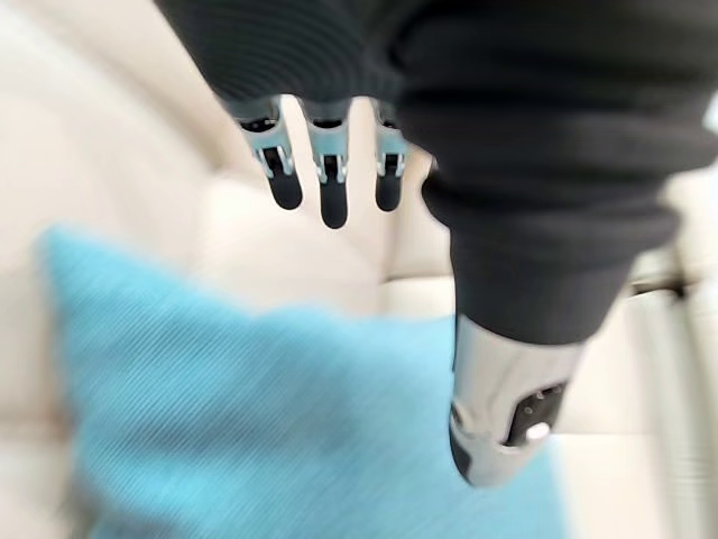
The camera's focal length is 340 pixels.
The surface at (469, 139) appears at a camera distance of 5.2 centimeters.
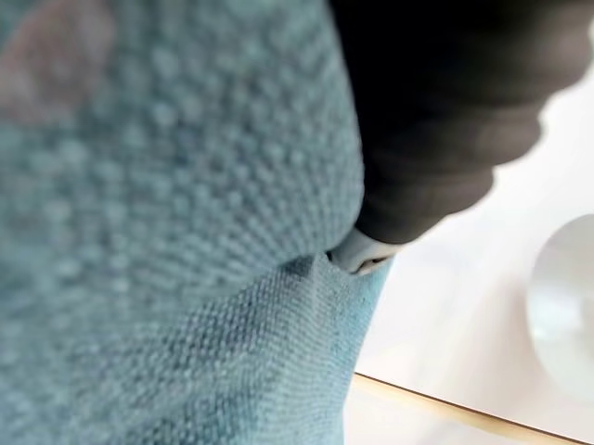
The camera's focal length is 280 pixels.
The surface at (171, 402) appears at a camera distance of 6.6 centimeters.
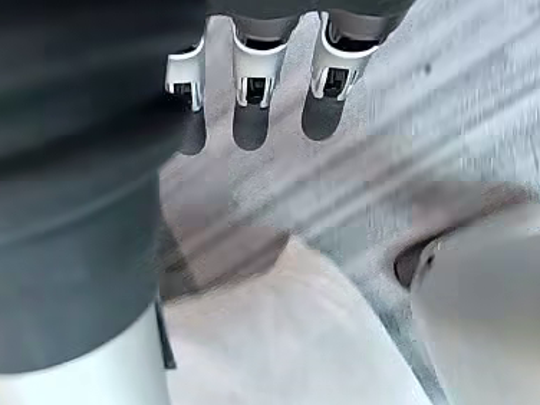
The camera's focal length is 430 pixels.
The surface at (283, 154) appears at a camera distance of 56.9 centimeters.
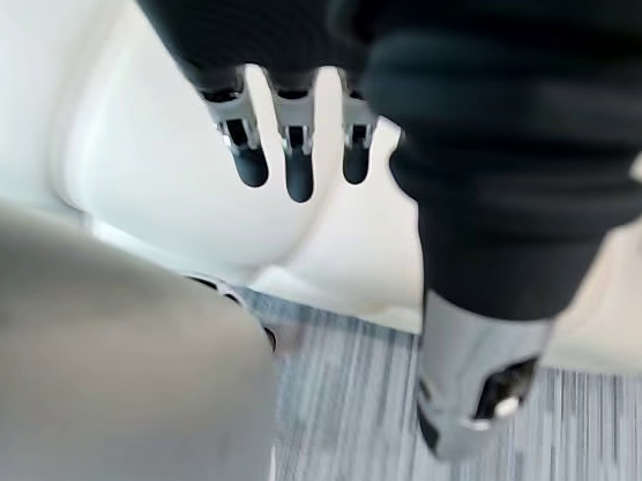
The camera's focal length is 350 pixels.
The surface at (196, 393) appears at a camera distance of 15.4 centimeters.
